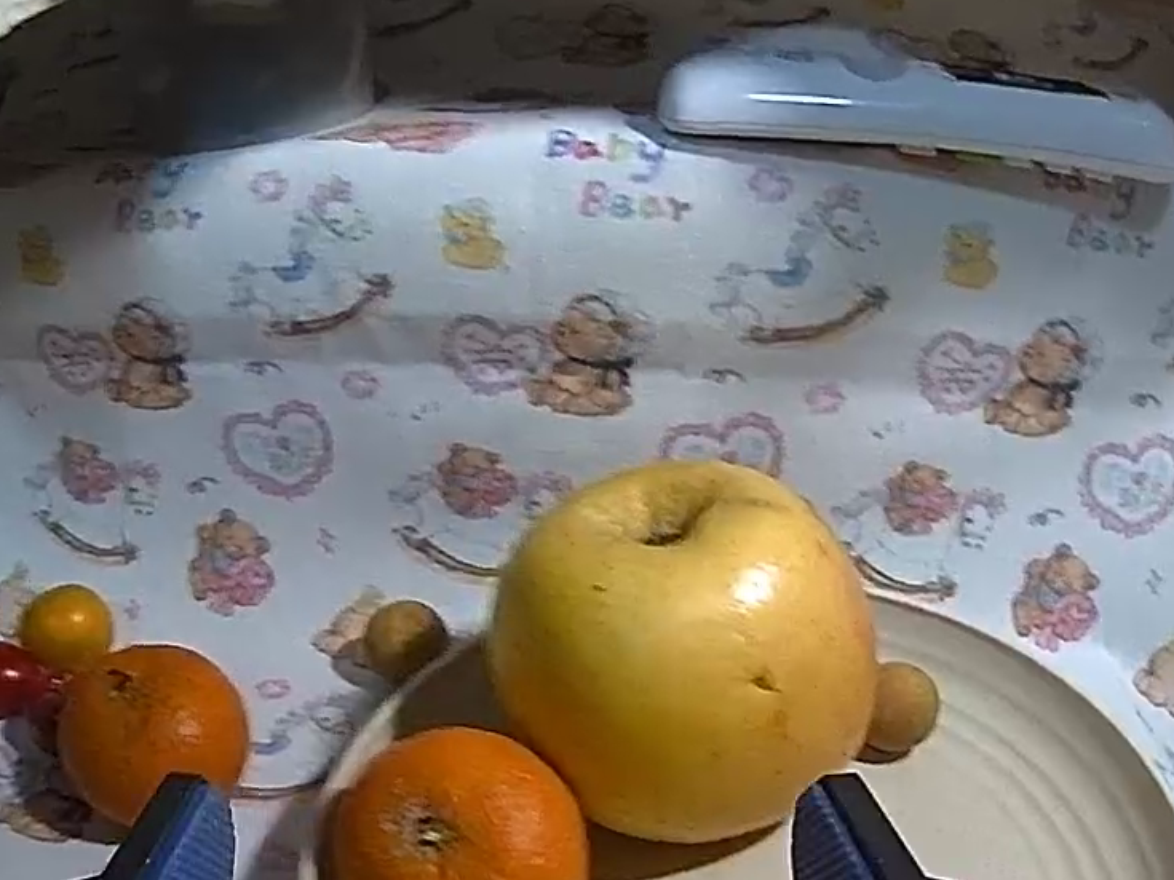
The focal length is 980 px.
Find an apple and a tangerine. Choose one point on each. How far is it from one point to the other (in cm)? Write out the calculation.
Apple: pixel (678, 631), depth: about 18.2 cm
Tangerine: pixel (456, 847), depth: about 17.3 cm
Gap in the image plane: about 5.7 cm
Depth gap = 18.2 - 17.3 = 0.9 cm
Distance = sqrt(gap in the image plane^2 + depth gap^2) = sqrt(5.7^2 + 0.9^2) = 5.8 cm
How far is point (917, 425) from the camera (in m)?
0.262
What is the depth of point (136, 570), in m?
0.314
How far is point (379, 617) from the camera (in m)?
0.274
